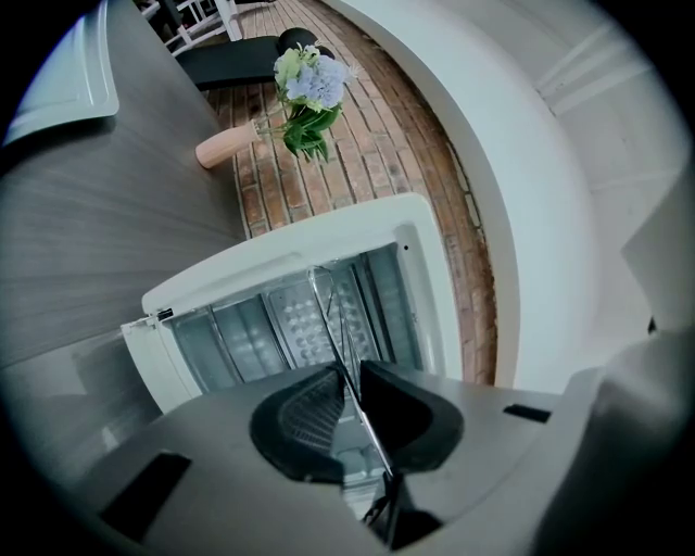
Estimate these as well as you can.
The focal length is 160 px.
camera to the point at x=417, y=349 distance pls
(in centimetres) about 12.1 cm
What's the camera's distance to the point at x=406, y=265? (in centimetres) about 10.8 cm
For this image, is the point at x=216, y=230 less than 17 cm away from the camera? no
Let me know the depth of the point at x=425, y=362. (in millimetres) about 116 mm
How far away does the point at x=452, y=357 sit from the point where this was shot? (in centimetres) about 10.7 cm
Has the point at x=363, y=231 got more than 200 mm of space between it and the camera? no
